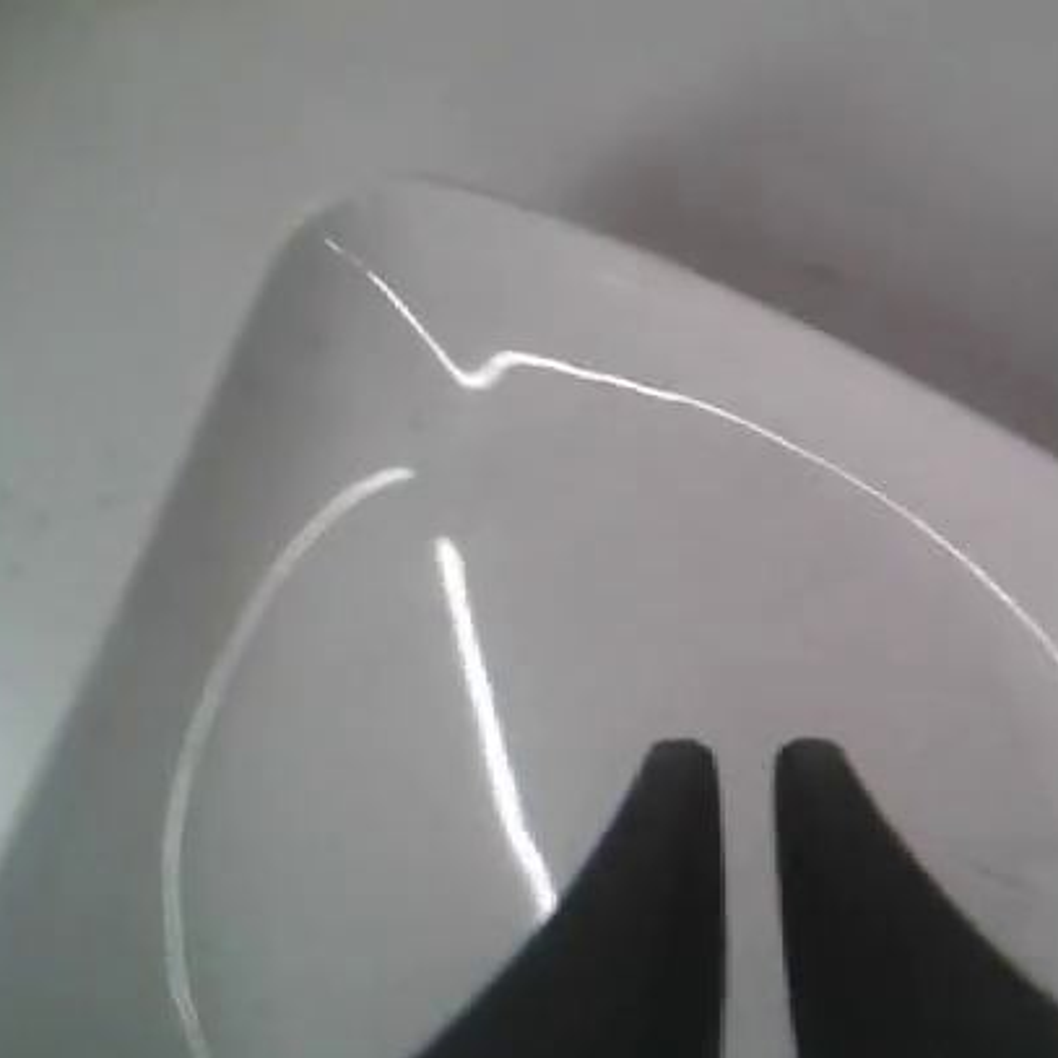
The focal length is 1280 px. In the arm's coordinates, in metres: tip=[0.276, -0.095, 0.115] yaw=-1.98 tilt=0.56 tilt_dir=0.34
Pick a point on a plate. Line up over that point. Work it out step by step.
Plate: pixel (671, 575)
Spot straight below the gripper: (966, 781)
Error right in the picture ≈ -0.060 m
Error up in the picture ≈ 0.038 m
Picture right, in the arm's axes = (cos(yaw), sin(yaw)) = (cos(-1.98), sin(-1.98)) = (-0.398, -0.917)
Picture up, in the arm's axes = (-sin(yaw), cos(yaw)) = (0.917, -0.398)
Move = error right × picture right + error up × picture up = -0.060 × (-0.398, -0.917) + 0.038 × (0.917, -0.398) = (0.059, 0.040) m
Goal = tip + move = (0.276, -0.095) + (0.059, 0.040) = (0.335, -0.055) m
Distance to move = √(0.059² + 0.040²) = 0.071 m
Lined up already (within 0.02 m)? 0.071 ≥ 0.02, so no
